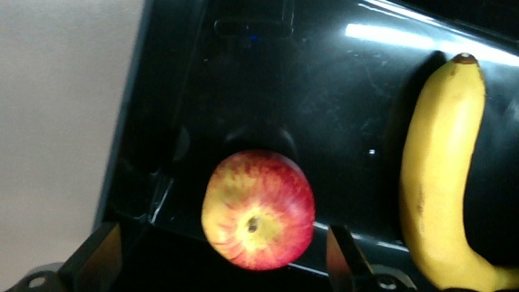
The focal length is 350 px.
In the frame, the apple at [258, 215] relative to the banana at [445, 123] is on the left.
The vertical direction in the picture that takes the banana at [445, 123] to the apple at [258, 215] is down.
